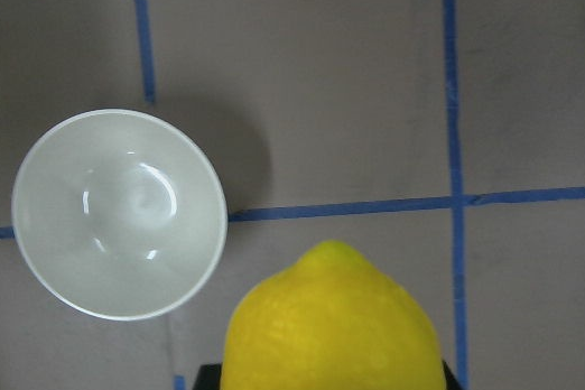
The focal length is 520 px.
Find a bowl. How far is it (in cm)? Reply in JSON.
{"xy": [120, 205], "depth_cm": 42.5}
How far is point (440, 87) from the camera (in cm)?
41.8
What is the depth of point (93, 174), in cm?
41.0
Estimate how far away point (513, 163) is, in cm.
42.6
